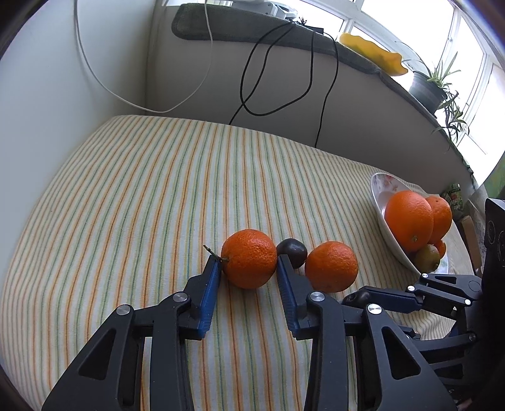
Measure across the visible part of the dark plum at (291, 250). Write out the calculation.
Real span ≈ 2.3 cm
Endpoints: (281, 241), (304, 262)
Apparent span = √((304 - 281)² + (262 - 241)²) = 31 px
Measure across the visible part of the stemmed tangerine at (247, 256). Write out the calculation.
Real span ≈ 3.6 cm
Endpoints: (231, 234), (266, 282)
Apparent span = √((266 - 231)² + (282 - 234)²) = 59 px
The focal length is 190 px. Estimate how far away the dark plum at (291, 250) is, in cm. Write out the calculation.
Distance from the camera = focal length × real span / apparent span = 190 × 2.3 / 31 = 14.1 cm
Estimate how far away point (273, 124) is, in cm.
38.4
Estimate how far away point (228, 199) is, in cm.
16.6
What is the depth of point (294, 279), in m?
0.091
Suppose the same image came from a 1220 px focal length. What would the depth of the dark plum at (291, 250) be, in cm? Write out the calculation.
Distance from the camera = focal length × real span / apparent span = 1220 × 2.3 / 31 = 90.5 cm
